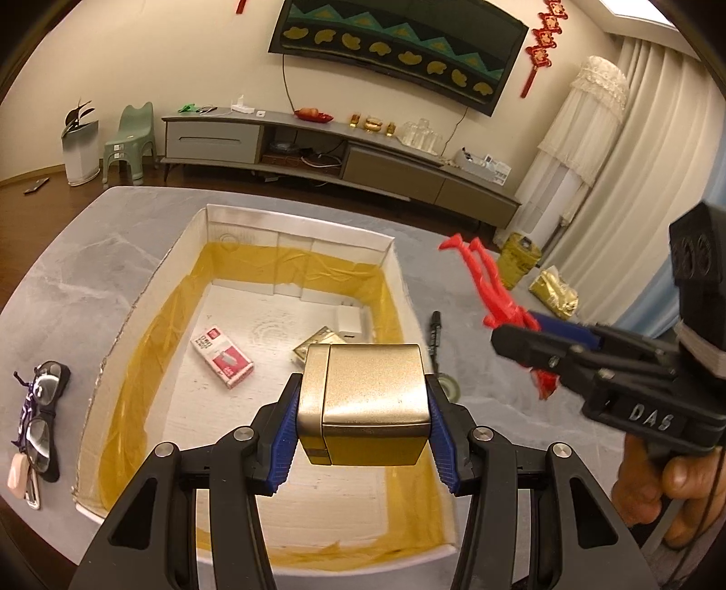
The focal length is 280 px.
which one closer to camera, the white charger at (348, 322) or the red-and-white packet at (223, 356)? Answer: the red-and-white packet
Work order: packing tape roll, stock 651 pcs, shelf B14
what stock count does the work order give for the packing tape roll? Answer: The work order lists 651 pcs.
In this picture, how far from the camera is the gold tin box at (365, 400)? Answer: approx. 10.4 cm
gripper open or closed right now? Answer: It's closed around a gold box.
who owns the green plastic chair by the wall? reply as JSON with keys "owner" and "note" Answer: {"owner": null, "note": "can't tell from the photo"}
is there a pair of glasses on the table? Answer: Yes, on the left side.
